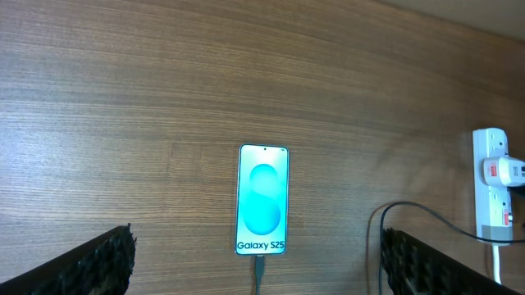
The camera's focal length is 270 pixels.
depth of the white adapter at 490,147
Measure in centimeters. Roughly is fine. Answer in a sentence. Looking through the camera, the white adapter at 490,147 is about 47 centimeters away.
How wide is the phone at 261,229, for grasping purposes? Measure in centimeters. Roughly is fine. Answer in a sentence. The true width of the phone at 261,229 is 7 centimeters.
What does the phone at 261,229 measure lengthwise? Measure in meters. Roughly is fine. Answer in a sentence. Lengthwise, the phone at 261,229 comes in at around 0.14 meters.
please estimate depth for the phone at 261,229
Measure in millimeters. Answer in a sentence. The distance between the lens and the phone at 261,229 is 355 millimeters.
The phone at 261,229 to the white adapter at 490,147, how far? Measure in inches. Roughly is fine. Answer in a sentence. Taking depth into account, the phone at 261,229 and the white adapter at 490,147 are 17 inches apart.
